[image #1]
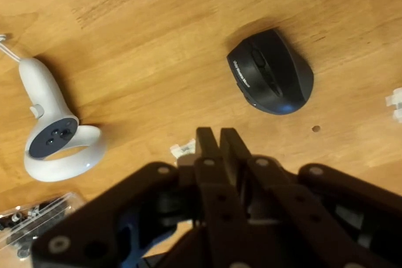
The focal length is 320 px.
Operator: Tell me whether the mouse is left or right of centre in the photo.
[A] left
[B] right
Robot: [B]
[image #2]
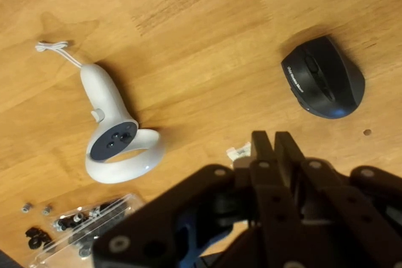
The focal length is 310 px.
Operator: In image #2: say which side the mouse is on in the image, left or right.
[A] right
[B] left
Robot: [A]
